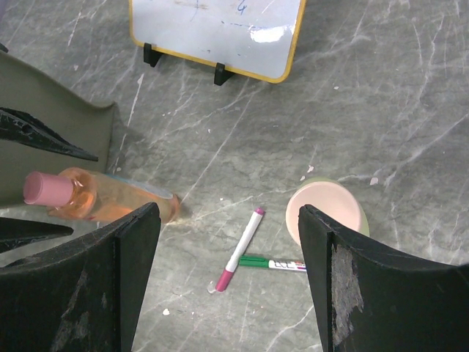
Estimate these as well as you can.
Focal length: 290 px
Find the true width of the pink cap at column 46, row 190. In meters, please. Just about 0.029 meters.
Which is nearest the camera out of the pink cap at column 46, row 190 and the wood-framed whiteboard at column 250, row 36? The pink cap, I think.
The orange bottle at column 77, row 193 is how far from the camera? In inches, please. Roughly 11.2 inches from the viewpoint.
